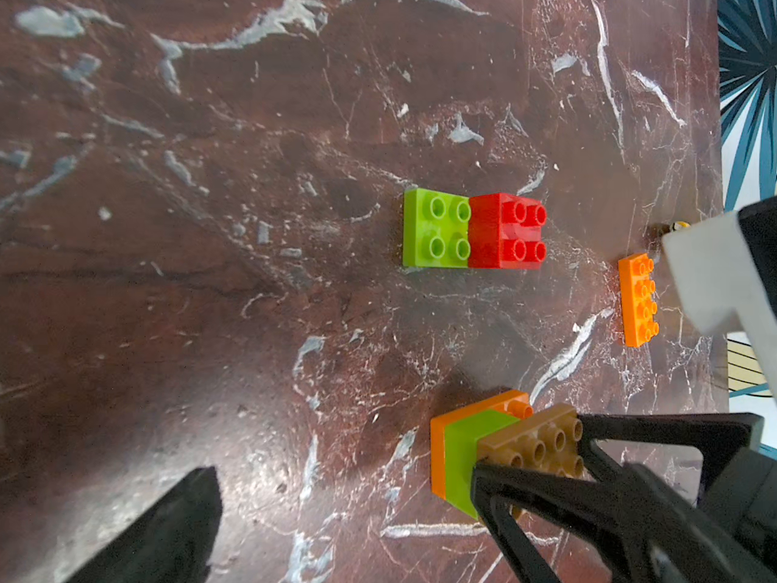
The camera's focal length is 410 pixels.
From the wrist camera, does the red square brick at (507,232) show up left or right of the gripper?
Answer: Right.
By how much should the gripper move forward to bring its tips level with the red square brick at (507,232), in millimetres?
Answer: Roughly 107 mm.
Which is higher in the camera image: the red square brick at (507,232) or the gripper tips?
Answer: The red square brick at (507,232).
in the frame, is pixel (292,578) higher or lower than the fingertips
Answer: Lower.
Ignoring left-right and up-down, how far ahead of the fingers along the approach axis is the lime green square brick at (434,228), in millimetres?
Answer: Roughly 104 mm.
